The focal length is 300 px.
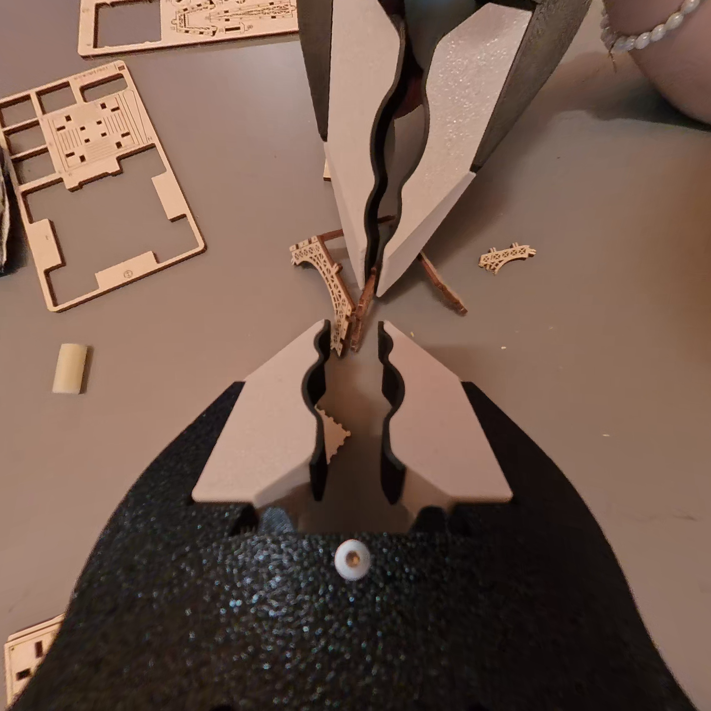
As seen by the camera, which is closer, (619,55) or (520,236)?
(520,236)

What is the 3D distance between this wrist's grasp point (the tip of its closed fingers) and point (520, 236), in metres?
0.117

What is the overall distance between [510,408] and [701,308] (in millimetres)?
126

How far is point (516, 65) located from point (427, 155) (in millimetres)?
33

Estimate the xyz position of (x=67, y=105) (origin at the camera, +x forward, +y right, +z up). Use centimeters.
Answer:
(20.0, -19.4, 16.8)

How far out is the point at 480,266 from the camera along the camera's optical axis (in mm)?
172

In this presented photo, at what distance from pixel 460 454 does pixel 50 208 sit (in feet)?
0.863

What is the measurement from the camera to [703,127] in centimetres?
19.7

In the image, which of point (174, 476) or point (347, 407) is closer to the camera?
point (174, 476)

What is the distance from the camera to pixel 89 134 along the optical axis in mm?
192

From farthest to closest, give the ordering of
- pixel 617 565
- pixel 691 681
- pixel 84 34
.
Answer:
pixel 84 34 > pixel 691 681 > pixel 617 565

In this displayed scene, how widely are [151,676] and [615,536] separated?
7.25 inches

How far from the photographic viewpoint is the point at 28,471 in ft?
0.478

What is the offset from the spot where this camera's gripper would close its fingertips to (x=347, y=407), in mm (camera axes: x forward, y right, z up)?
(2, -4, -41)

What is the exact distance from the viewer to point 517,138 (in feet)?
0.640

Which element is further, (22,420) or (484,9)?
(22,420)

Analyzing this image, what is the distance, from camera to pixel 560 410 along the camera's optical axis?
154mm

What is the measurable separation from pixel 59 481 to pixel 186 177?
0.182 metres

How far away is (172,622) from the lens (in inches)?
1.70

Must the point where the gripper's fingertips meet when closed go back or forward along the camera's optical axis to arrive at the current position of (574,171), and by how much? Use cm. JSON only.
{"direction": "forward", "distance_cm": 3.6}

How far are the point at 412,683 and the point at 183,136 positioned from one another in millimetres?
271

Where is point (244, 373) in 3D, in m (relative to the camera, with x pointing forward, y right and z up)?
(0.158, -0.059, -0.009)

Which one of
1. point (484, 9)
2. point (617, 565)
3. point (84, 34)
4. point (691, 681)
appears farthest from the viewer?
point (84, 34)

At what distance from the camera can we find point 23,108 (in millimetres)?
199

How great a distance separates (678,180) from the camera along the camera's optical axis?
18.7 centimetres

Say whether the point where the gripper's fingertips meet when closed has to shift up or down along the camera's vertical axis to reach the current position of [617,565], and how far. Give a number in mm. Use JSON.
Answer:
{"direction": "down", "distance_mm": 52}

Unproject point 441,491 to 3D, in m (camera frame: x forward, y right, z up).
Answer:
(0.064, 0.019, -0.029)
